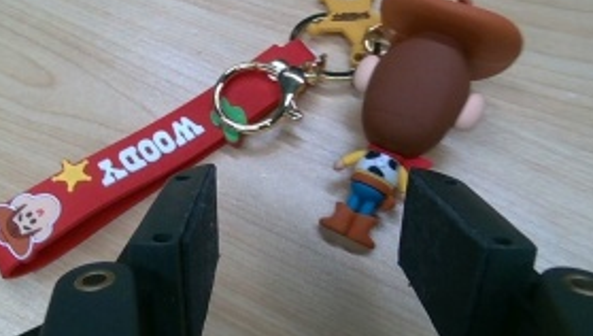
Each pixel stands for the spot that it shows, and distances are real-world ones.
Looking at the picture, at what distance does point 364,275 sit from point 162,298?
2.70 inches

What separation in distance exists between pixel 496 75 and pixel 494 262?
0.09 meters

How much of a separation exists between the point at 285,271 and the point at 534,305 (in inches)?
2.72

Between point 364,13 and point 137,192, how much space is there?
93 mm

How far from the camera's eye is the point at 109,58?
0.15 metres

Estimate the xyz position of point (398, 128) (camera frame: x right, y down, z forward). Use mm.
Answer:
(27, -10, 123)

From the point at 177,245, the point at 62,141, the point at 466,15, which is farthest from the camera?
the point at 62,141

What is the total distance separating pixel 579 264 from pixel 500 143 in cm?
4.0

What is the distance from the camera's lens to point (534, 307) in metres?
0.07

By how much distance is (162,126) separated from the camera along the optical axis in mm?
136

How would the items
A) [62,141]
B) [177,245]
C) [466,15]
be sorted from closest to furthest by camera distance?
[177,245] < [466,15] < [62,141]

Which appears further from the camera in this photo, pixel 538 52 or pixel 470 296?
pixel 538 52

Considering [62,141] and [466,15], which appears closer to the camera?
[466,15]

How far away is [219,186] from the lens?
0.446ft

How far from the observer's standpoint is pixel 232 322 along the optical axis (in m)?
0.12

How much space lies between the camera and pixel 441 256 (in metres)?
0.08

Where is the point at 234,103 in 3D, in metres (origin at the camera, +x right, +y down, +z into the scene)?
(-0.019, -0.019, 0.140)

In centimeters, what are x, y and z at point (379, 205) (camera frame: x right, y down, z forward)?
(2.2, 1.0, 12.7)

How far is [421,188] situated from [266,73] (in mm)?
70

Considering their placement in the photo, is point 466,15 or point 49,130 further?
point 49,130

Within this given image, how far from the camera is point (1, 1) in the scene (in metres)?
0.16

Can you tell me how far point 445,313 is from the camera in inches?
3.20

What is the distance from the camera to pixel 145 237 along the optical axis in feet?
0.23
